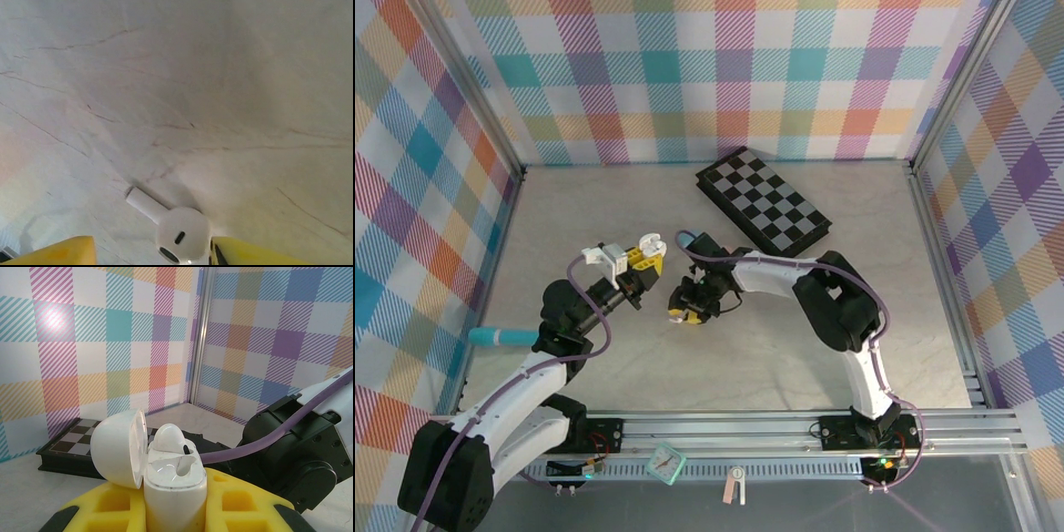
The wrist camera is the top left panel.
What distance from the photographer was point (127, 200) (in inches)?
4.48

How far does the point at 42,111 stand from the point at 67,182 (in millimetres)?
39

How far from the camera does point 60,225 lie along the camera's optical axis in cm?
18.9

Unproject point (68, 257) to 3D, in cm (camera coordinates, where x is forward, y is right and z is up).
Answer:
(7.5, -2.5, -2.9)

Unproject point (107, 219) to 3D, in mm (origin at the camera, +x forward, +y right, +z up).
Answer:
(146, -30, -38)

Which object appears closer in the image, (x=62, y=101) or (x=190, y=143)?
(x=190, y=143)

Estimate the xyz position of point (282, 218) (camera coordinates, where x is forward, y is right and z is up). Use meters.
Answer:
(0.084, 0.025, -0.021)

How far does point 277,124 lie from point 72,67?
6.0cm

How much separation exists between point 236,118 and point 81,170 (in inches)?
3.10

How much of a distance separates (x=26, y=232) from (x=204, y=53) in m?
0.236

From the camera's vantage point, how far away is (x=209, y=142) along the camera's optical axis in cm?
8.2

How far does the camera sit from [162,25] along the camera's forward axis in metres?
0.070

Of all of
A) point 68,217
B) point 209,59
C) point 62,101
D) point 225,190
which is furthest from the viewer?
point 68,217

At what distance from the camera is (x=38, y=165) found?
15.5cm

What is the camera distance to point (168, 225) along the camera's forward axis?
9.5 cm

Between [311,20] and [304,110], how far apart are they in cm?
1.7

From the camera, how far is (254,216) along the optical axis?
0.089 meters

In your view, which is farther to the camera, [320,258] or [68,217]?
[68,217]

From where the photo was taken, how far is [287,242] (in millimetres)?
88

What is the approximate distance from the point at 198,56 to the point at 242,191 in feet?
0.120

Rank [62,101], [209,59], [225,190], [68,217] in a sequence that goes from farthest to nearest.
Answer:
[68,217] → [62,101] → [225,190] → [209,59]

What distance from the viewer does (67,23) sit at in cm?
8.6

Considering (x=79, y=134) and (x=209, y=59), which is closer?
(x=209, y=59)
